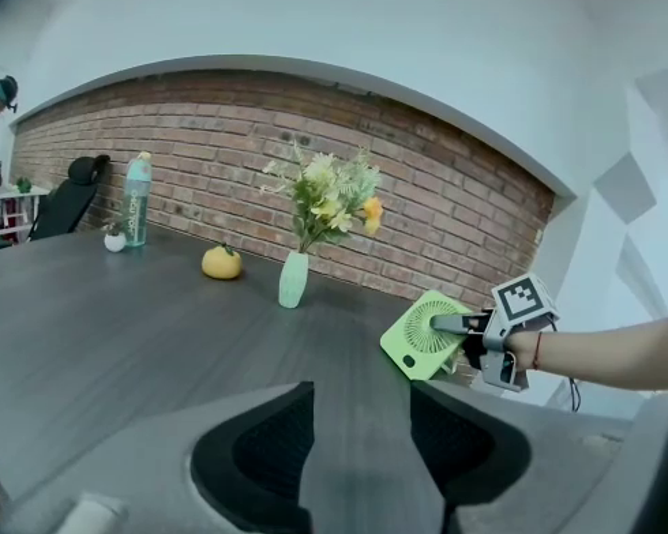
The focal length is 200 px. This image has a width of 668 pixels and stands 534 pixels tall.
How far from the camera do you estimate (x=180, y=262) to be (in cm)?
53.1

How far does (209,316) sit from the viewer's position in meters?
0.349

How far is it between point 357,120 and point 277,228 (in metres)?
0.483

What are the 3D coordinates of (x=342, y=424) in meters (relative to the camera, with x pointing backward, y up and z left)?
(-0.210, -0.190, -0.005)

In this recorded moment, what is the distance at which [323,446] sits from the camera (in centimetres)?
17.8

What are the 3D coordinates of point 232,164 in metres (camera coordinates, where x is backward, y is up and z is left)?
(-0.725, 0.388, 0.391)

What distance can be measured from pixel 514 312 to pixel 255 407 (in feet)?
0.988

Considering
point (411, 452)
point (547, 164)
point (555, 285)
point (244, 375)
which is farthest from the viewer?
point (555, 285)

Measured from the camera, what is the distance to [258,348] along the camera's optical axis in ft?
1.025

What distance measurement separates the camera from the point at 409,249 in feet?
2.399

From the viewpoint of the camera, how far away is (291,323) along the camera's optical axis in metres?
0.406

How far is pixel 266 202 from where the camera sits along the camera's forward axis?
74.4 cm

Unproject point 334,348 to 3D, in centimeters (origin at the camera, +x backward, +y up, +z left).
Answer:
(-36.4, -14.9, 0.2)

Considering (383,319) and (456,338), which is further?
(383,319)

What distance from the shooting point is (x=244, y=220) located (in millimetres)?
764

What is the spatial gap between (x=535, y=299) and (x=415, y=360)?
0.220 meters

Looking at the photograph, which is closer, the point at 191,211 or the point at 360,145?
the point at 360,145

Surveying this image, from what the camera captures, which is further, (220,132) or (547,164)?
(220,132)

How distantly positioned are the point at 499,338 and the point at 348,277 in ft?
1.936

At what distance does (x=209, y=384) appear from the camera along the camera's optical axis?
0.218 m

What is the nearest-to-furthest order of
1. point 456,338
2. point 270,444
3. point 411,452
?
point 270,444 → point 411,452 → point 456,338

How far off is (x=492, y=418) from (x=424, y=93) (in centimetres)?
76.9

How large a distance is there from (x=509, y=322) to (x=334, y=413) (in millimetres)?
259
